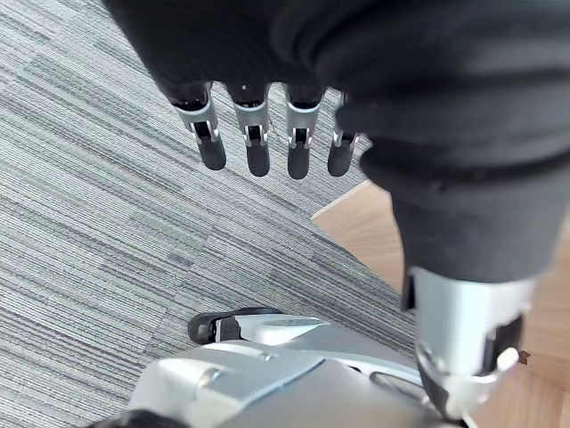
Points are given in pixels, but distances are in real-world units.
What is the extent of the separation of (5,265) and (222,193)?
1.234 ft

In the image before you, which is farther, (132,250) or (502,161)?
(132,250)

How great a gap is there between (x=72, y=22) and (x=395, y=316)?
95.9 centimetres

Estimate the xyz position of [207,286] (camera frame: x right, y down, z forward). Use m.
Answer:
(-0.170, 0.128, 0.532)

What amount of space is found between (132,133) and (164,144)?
0.062m

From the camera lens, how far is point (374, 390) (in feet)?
0.327

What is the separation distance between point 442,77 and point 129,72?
718 millimetres

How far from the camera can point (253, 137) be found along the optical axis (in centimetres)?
16.7

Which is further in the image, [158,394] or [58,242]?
[58,242]

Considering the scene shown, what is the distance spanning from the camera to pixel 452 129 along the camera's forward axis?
0.039 m

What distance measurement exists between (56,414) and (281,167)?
1.957 ft

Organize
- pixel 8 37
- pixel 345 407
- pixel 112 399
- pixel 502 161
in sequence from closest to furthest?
pixel 502 161, pixel 345 407, pixel 112 399, pixel 8 37

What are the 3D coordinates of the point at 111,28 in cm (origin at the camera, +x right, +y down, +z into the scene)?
(-39.4, -41.7, 58.5)

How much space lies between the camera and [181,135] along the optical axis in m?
0.580

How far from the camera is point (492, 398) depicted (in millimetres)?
587

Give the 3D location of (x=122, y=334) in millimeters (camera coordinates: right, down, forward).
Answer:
(-299, 198, 474)

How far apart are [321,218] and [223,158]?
1.254ft

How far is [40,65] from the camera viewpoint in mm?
526

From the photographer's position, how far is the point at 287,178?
2.074 ft

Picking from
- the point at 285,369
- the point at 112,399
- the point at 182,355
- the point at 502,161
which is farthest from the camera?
the point at 112,399

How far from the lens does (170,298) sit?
0.509 m

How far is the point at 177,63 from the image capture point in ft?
0.198

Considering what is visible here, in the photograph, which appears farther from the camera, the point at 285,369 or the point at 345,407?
the point at 285,369
